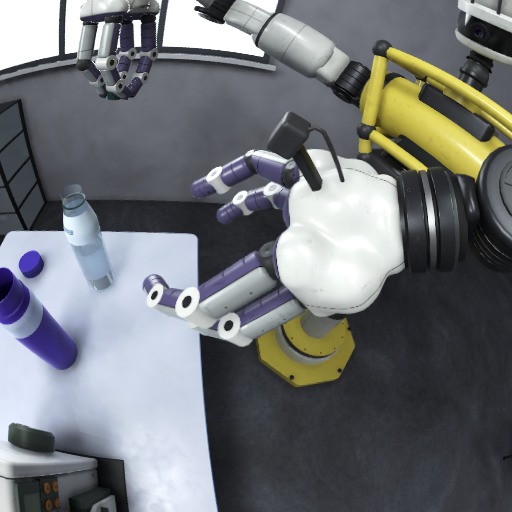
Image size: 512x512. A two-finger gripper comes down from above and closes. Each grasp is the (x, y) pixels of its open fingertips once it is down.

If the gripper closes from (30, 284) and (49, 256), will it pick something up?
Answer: No

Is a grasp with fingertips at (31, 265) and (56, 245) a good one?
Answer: No

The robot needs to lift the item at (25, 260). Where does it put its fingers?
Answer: [[19, 276], [45, 256]]

